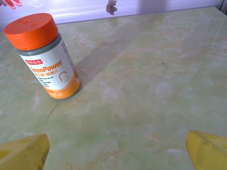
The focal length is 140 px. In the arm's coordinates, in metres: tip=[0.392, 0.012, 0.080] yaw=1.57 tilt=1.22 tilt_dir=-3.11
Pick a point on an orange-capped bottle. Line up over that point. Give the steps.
Orange-capped bottle: at (43, 56)
Where the gripper would land: (123, 166)
Offset right in the picture ≈ -0.078 m
Offset up in the picture ≈ 0.090 m
Picture right, in the arm's axes = (cos(yaw), sin(yaw)) = (cos(1.57), sin(1.57)) = (0.001, 1.000)
Picture up, in the arm's axes = (-sin(yaw), cos(yaw)) = (-1.000, 0.001)
Move = offset right · picture right + offset up · picture up = -0.078 · (0.001, 1.000) + 0.090 · (-1.000, 0.001) = (-0.090, -0.078) m
New position = tip + move = (0.392, 0.012) + (-0.090, -0.078) = (0.302, -0.066) m
Length of the move = √((-0.090)² + (-0.078)²) = 0.119 m
Lined up before moving (within 0.02 m)? 0.119 ≥ 0.02, so no
